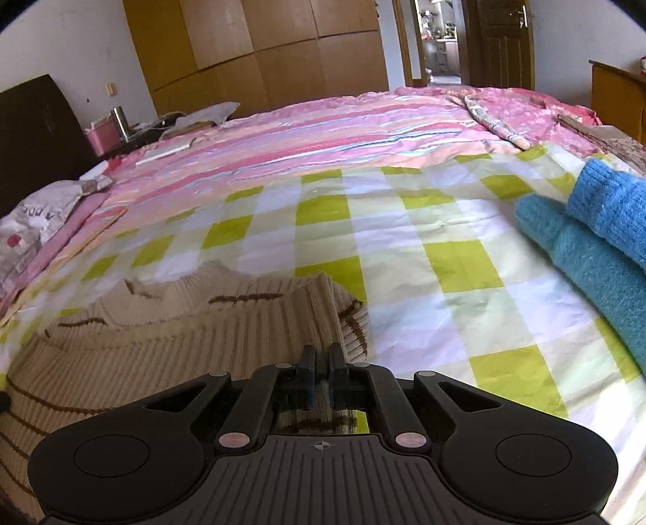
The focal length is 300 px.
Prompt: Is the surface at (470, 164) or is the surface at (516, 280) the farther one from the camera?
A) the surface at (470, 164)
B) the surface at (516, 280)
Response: A

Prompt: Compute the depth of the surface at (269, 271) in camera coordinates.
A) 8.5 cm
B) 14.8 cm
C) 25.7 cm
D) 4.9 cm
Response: C

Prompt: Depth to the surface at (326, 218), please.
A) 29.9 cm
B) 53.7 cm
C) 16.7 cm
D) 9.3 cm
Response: A

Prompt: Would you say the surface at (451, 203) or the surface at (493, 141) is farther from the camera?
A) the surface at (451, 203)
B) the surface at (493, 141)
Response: B

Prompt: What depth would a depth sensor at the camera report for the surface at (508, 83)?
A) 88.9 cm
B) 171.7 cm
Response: B

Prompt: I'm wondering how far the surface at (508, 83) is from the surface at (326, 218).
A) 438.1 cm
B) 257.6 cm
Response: B

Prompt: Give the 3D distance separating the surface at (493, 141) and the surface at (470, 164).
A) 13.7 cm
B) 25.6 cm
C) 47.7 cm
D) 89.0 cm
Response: A

